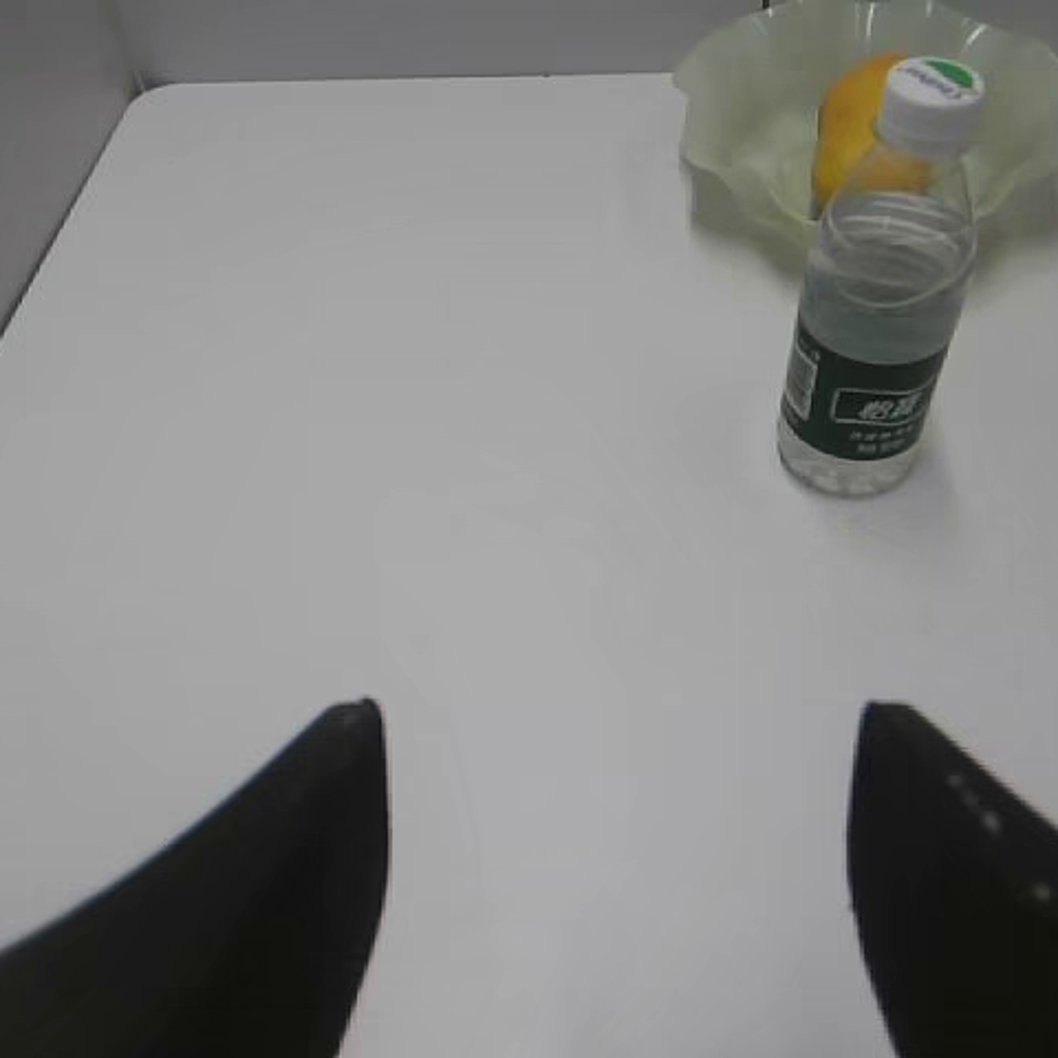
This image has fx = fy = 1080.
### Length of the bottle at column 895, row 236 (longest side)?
I make the bottle at column 895, row 236 about 6.6 inches.

